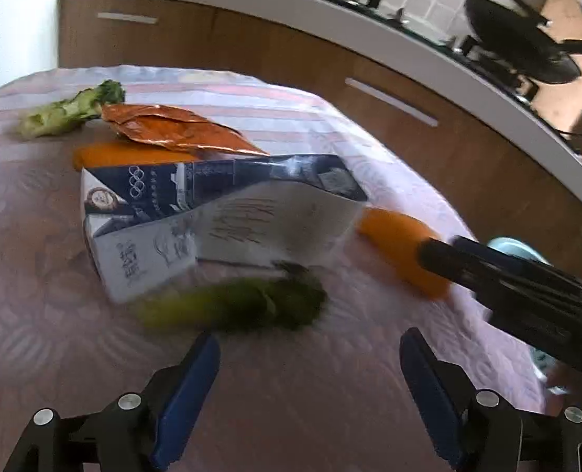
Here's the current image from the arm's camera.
Prompt: Estimate the distance from the camera to the blurred green vegetable scrap at (236, 303).
Response: 14.2 cm

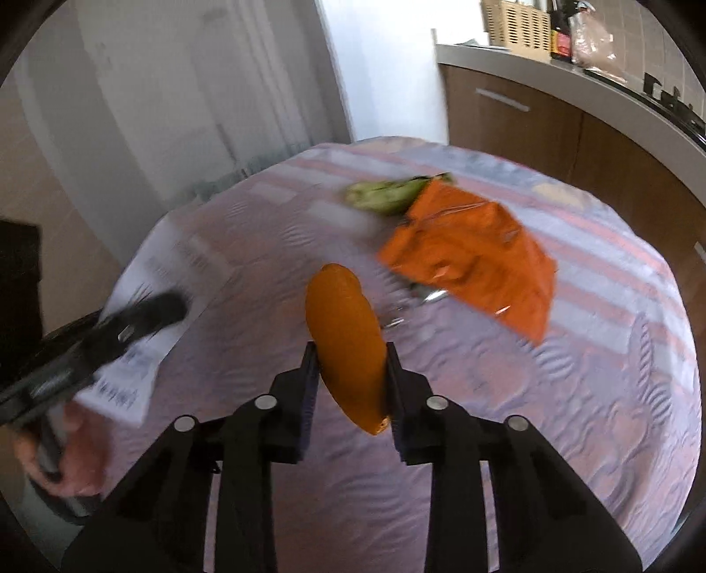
Prompt: Estimate the distance from the camera to the table at (515, 385).
Response: 11.7 cm

